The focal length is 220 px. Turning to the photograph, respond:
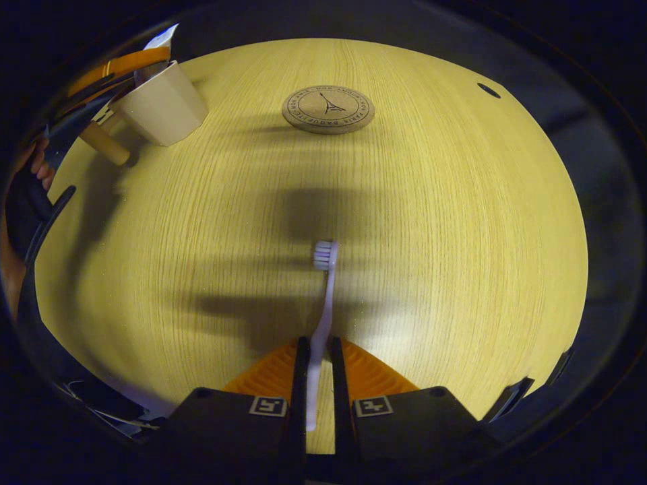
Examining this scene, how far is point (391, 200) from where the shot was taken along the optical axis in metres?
0.16

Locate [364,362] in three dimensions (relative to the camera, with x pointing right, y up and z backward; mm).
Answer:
(24, -77, -105)

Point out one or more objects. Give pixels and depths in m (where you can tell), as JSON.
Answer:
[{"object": "wooden desktop", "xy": [451, 223], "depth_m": 0.156}, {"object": "beige cup", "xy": [162, 103]}, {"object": "pale purple toothbrush", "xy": [320, 339], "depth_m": 0.137}, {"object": "round coaster", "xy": [327, 109], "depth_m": 0.176}]

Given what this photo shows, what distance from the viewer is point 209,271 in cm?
15.1

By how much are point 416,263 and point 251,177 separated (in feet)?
0.49

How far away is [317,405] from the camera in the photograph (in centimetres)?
12.9

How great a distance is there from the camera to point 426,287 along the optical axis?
0.481ft

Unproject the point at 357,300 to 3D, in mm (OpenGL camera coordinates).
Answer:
(24, -46, -146)

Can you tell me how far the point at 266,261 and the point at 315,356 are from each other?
85 mm

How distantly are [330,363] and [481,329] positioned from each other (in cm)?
13.6

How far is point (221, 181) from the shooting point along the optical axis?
0.538 feet

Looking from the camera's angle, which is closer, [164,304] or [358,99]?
[164,304]

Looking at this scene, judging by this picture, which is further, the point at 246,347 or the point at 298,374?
the point at 246,347

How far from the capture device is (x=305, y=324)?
14.3 cm

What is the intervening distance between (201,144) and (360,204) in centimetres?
17.1

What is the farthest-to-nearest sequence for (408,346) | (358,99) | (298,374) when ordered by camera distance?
(358,99) → (408,346) → (298,374)

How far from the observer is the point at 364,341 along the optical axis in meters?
0.14

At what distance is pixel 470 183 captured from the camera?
0.16 metres
